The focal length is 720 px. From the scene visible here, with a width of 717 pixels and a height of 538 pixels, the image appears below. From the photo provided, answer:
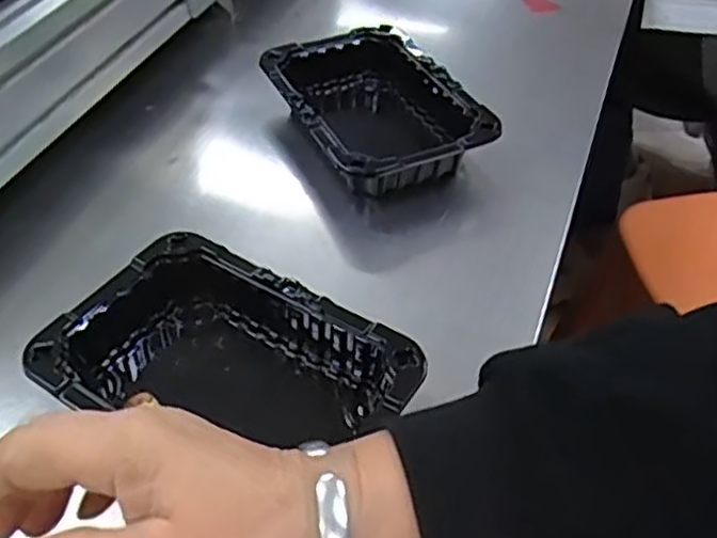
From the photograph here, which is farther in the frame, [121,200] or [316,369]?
[121,200]

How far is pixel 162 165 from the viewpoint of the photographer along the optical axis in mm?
570

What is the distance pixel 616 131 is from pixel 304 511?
33.19 inches

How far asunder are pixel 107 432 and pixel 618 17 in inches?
24.76

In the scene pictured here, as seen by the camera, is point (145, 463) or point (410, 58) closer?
point (145, 463)

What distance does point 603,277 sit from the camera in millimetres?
1085

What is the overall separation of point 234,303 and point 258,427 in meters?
0.082

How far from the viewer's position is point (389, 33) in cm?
60.2

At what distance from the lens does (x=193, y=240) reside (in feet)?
1.448

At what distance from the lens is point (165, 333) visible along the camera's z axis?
16.98 inches

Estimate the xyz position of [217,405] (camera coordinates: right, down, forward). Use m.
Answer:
(-0.079, 0.076, 0.404)

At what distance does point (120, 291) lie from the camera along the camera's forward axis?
1.406 feet

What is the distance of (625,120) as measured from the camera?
0.930 m

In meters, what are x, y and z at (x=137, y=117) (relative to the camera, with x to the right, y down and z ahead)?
(-0.185, -0.126, 0.606)

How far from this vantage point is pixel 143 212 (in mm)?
531

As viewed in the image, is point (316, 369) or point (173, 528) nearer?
point (173, 528)

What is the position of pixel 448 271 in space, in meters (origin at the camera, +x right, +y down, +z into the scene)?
(0.061, 0.002, 0.490)

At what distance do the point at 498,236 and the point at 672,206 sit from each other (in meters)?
0.361

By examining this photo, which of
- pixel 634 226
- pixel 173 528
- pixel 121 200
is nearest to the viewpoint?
pixel 173 528

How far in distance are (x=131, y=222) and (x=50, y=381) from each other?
0.177 m

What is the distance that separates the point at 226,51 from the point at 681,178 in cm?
91.4

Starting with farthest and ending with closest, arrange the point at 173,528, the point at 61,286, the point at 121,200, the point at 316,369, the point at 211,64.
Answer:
the point at 211,64
the point at 121,200
the point at 61,286
the point at 316,369
the point at 173,528

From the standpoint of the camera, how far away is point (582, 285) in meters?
1.114
